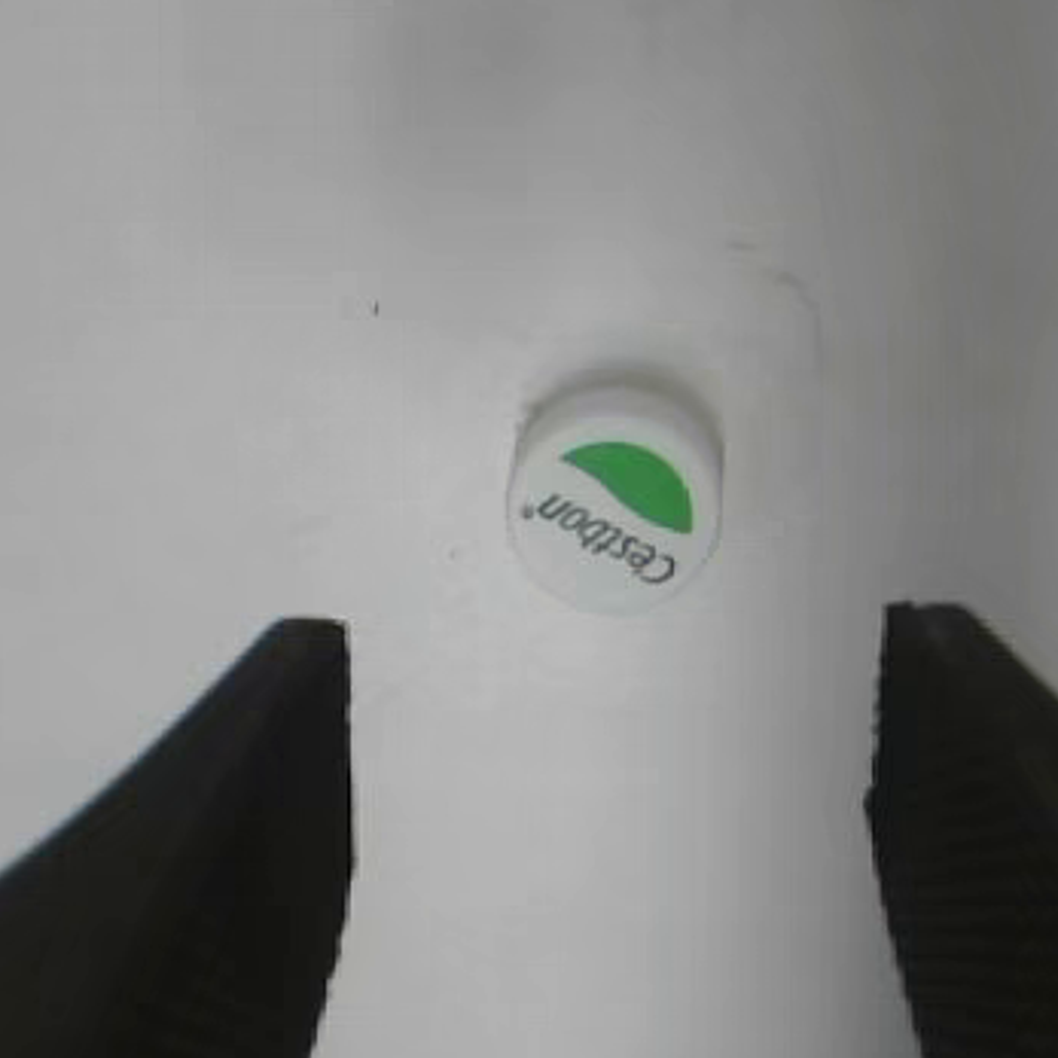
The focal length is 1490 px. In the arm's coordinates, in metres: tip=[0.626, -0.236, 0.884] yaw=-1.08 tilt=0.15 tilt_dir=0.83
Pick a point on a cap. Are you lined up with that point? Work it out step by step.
Cap: pixel (617, 504)
Spot straight below the gripper: (637, 428)
Error right in the picture ≈ -0.003 m
Error up in the picture ≈ -0.011 m
Picture right, in the arm's axes = (cos(yaw), sin(yaw)) = (cos(-1.08), sin(-1.08)) = (0.471, -0.882)
Picture up, in the arm's axes = (-sin(yaw), cos(yaw)) = (0.882, 0.471)
Move = error right · picture right + error up · picture up = -0.003 · (0.471, -0.882) + (-0.011) · (0.882, 0.471) = (-0.011, -0.003) m
New position = tip + move = (0.626, -0.236) + (-0.011, -0.003) = (0.615, -0.239) m
Length of the move = √((-0.011)² + (-0.003)²) = 0.011 m
Lined up (within 0.02 m)? 0.011 < 0.02, so yes
